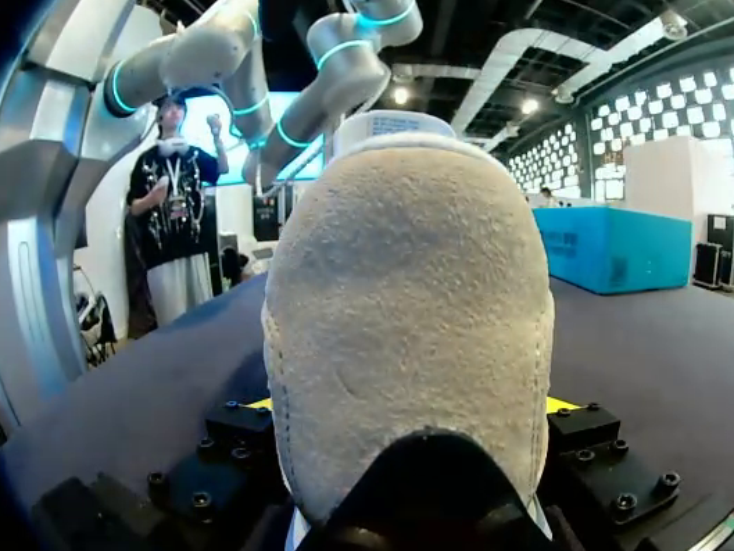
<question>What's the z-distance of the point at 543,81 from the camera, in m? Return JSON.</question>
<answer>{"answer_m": 4.69}</answer>
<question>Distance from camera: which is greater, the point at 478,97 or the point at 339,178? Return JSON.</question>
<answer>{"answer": "point at 478,97"}</answer>
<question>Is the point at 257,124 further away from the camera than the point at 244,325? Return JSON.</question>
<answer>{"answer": true}</answer>
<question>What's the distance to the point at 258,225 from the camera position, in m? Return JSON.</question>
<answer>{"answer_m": 4.61}</answer>
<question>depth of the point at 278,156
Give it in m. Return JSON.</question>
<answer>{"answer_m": 0.54}</answer>
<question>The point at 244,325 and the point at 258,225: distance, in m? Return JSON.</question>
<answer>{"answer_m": 4.68}</answer>
